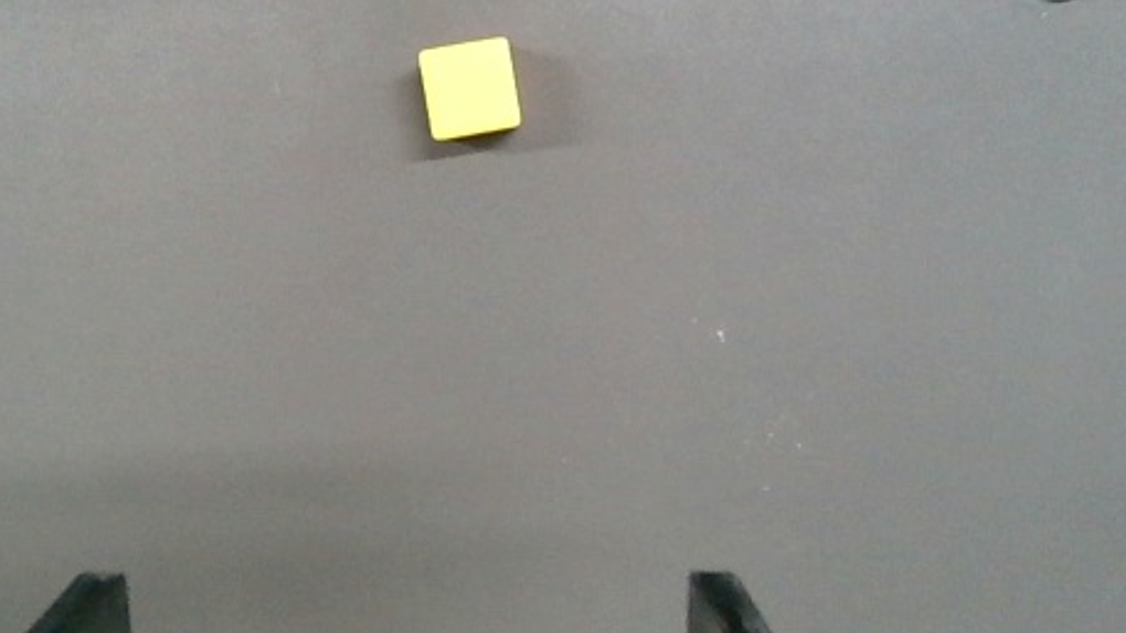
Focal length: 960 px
The block at [471, 80] lies at roughly 52 centimetres from the camera.
The physical width of the block at [471, 80] comes out to 5 centimetres.
